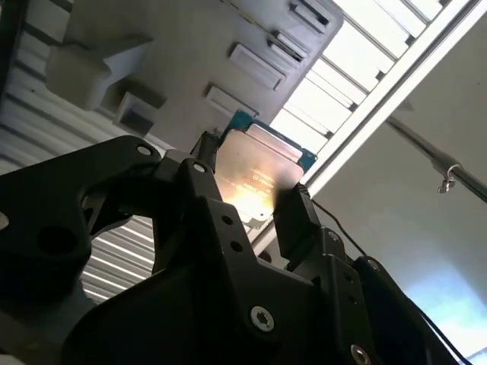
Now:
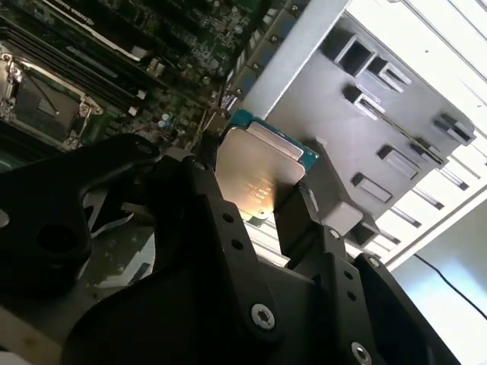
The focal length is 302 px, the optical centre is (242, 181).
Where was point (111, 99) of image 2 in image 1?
out of view
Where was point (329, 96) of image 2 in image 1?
out of view
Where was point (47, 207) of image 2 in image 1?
on the gripper
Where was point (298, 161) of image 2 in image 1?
moved
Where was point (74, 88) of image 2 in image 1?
out of view
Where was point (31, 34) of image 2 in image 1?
out of view
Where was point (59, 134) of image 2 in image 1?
out of view
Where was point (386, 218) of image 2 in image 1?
hidden
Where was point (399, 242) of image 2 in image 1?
hidden
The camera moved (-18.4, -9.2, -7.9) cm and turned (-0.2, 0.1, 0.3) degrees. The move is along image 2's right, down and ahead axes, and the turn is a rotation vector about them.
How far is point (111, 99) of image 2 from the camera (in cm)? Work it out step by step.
Same point in image 1: out of view, so can't triangulate
Depth ≈ 31.7 cm
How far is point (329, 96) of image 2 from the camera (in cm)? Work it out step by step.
Same point in image 1: out of view, so can't triangulate
Depth ≈ 33.7 cm
